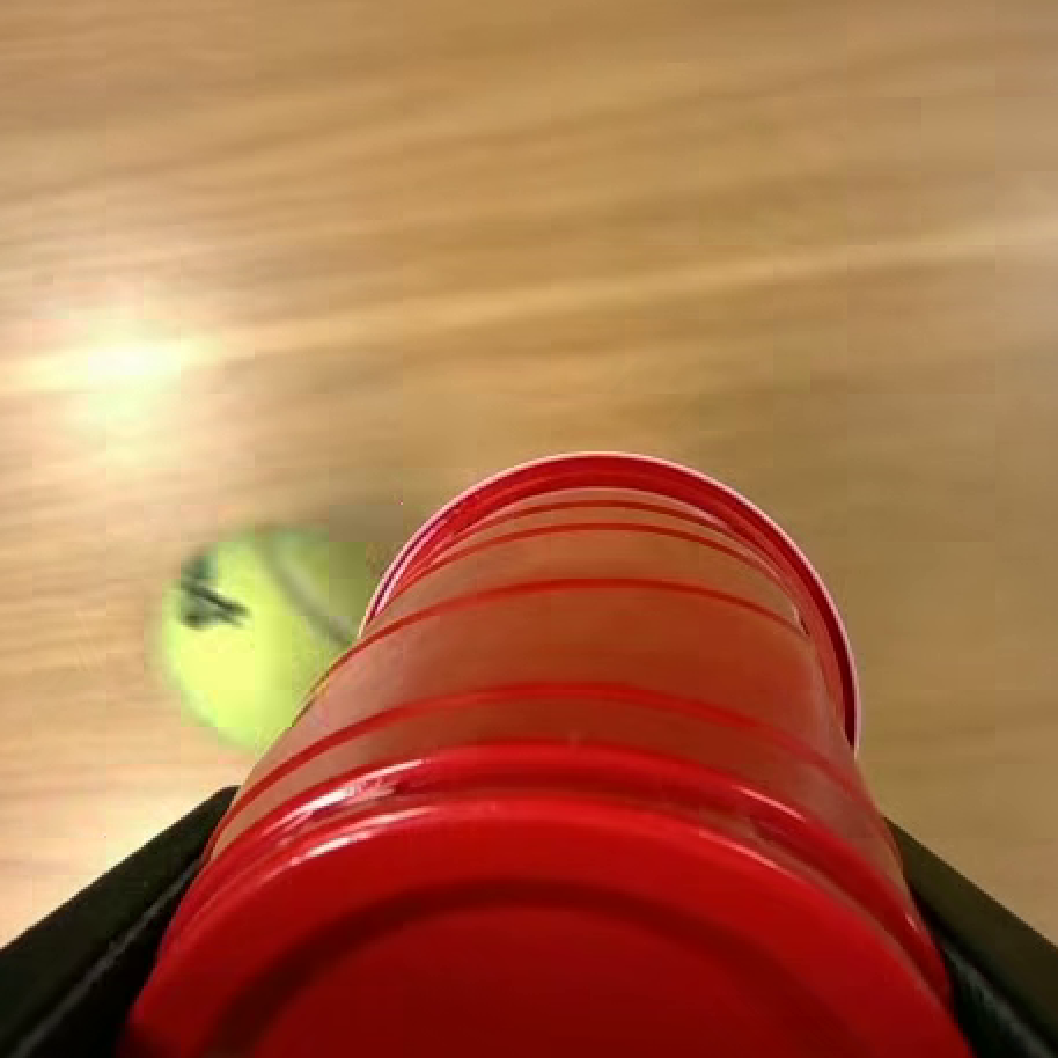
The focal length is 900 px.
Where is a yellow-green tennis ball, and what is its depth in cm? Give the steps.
Location: (265, 607)
Endpoints: (191, 706), (318, 535)
Span in pixels = √((318 - 191)² + (706 - 535)²) = 213 px
Real span ≈ 5.4 cm
Depth = focal length × real span / span in pixels = 900 × 5.4 / 213 = 22.8 cm
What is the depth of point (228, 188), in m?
0.316
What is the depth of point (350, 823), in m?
0.062
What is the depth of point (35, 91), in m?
0.327
